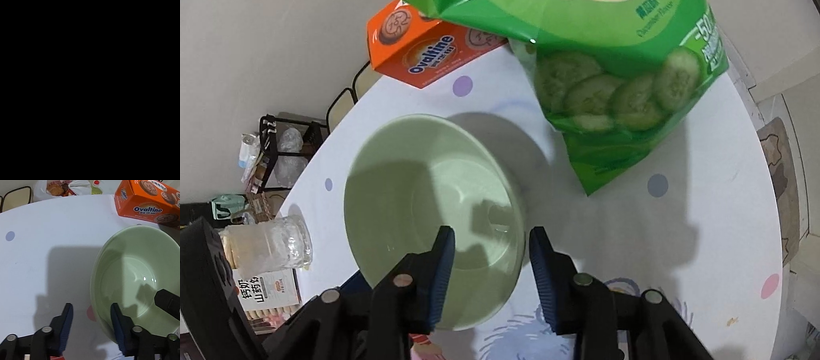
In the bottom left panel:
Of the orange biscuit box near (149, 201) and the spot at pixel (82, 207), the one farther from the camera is the spot at pixel (82, 207).
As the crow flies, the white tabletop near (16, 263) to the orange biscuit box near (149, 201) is 18.2 cm.
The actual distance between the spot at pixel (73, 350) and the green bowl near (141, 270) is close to 13.7 cm.
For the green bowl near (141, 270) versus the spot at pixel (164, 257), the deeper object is the green bowl near (141, 270).
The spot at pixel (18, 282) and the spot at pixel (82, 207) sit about 13.3 cm from each other.
